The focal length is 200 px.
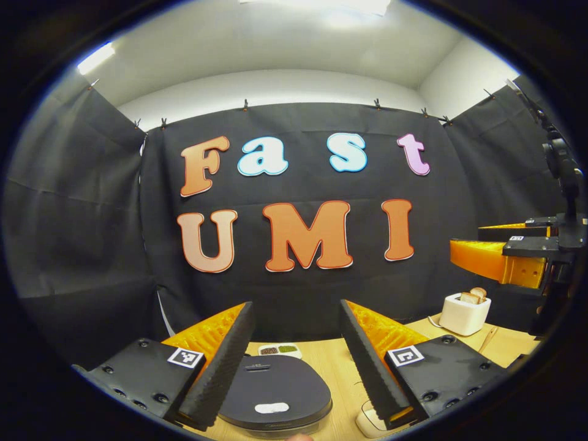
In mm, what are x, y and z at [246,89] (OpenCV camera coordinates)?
(-307, -984, 988)

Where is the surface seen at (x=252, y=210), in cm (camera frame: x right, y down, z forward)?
(-16.9, -4.7, 78.7)

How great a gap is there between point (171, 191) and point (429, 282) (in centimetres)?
136.8

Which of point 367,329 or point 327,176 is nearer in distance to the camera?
point 367,329

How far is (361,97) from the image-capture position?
3.265ft

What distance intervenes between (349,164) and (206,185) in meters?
0.64

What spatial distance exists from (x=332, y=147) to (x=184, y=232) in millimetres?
796

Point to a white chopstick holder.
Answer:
(464, 313)

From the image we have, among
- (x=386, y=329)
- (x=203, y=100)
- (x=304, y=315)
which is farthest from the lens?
(x=203, y=100)

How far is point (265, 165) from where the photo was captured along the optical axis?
0.81m

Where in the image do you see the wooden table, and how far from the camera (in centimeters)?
(337, 367), 46.9 centimeters

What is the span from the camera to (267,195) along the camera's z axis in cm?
79.4

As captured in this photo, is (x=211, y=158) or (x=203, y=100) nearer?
(x=211, y=158)

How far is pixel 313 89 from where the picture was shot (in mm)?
993

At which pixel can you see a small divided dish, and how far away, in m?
(279,350), 0.615 m

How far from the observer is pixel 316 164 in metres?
0.80

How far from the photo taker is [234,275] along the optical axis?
77.5cm

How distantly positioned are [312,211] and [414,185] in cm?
51.6

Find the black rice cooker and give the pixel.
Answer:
(273,392)

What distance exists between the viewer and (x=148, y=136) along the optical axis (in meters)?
0.84

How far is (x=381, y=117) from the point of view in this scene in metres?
0.82
